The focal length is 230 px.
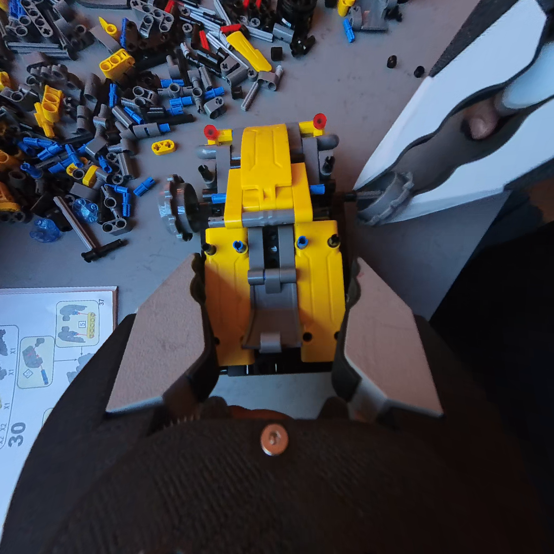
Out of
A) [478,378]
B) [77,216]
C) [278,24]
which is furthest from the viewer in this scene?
[478,378]

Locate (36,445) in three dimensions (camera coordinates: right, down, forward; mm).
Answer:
(-54, 38, 52)

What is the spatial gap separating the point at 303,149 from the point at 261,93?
0.319 feet

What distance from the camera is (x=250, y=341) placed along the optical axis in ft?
0.362

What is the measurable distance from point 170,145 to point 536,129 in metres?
0.211

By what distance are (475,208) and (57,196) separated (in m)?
0.314

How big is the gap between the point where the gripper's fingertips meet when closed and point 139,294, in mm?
97

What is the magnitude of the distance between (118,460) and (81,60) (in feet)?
0.817

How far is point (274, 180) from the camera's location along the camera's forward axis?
0.360ft

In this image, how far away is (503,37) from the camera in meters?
0.105

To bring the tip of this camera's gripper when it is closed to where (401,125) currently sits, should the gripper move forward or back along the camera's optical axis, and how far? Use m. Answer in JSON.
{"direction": "back", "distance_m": 0.023}

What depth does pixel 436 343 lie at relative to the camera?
0.076m

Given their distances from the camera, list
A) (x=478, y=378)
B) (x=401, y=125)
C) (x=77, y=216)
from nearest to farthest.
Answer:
(x=401, y=125)
(x=77, y=216)
(x=478, y=378)

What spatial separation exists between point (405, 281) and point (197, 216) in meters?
0.160

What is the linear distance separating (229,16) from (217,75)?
49mm

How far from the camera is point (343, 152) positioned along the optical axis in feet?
0.613

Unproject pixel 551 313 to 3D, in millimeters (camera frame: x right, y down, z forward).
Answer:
(223, 29, 189)

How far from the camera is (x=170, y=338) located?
0.255 feet

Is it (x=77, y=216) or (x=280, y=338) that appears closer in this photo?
(x=280, y=338)

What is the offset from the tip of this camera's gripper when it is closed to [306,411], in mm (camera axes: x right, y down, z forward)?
(21, 111, 13)

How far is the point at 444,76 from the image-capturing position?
11.6 cm

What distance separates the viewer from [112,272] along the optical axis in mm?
157

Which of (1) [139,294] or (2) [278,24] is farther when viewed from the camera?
(2) [278,24]

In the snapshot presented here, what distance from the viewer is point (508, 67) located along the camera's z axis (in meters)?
0.108

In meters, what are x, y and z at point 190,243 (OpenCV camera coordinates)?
(-0.061, -0.023, 0.165)

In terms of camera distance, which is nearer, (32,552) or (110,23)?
(32,552)

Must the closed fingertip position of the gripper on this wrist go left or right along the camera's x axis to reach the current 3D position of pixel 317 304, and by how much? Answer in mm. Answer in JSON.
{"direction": "right", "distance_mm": 21}
